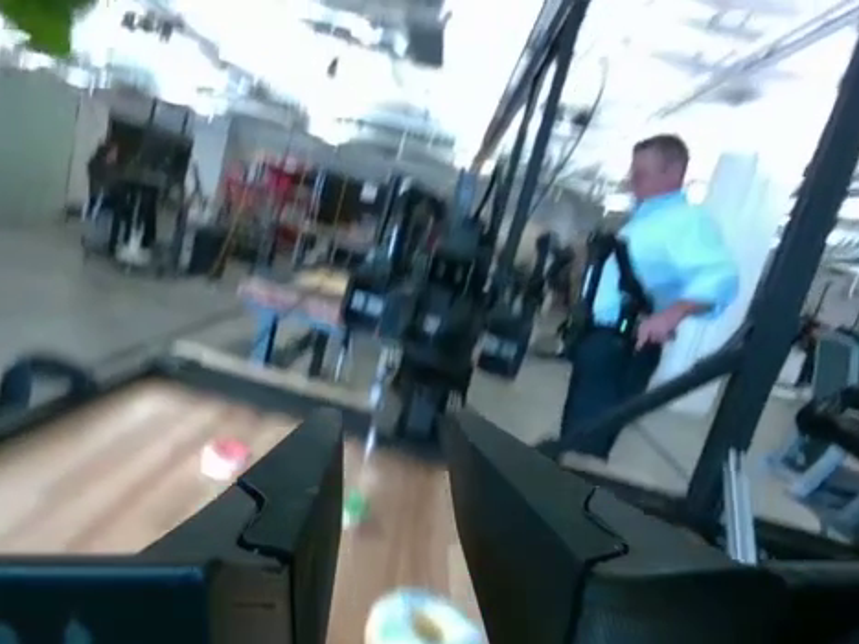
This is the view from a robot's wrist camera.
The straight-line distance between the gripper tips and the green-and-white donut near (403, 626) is 32 centimetres.
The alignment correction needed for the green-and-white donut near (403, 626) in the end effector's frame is 2 centimetres to the right and 25 centimetres down.
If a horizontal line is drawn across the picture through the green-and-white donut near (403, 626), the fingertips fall above it.
